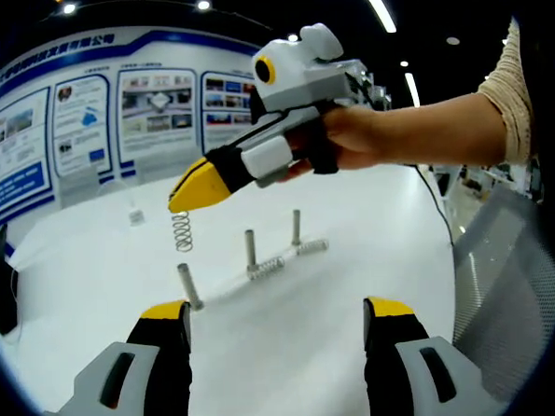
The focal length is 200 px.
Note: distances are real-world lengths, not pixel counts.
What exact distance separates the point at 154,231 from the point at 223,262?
0.20m

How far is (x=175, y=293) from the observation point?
0.674 feet

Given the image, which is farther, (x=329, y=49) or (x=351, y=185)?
(x=351, y=185)

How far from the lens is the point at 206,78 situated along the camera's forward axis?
1922 mm

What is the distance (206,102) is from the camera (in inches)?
80.11

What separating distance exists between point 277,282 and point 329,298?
0.07 metres

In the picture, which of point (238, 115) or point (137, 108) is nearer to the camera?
point (137, 108)

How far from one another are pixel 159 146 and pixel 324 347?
2245 millimetres

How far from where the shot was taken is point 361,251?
0.29m

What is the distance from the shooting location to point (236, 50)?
6.700ft

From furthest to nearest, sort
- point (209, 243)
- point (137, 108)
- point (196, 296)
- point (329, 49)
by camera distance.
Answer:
point (137, 108) → point (209, 243) → point (196, 296) → point (329, 49)

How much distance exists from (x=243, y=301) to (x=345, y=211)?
0.34m

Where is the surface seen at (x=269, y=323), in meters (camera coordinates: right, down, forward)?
(-0.008, 0.115, 0.174)

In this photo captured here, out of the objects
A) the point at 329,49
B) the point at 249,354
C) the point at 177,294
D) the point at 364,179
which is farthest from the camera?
the point at 364,179

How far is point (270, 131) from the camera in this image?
13.1 centimetres

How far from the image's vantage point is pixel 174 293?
0.20 meters

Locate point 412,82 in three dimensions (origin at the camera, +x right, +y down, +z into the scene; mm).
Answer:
(3289, -3032, 3223)

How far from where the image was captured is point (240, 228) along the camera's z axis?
14.97 inches

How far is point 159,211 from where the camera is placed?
47.1 cm

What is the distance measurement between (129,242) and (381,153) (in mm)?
439

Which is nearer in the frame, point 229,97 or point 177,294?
point 177,294

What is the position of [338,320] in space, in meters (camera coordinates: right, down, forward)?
(0.063, 0.115, 0.173)

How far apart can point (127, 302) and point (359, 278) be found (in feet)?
0.99
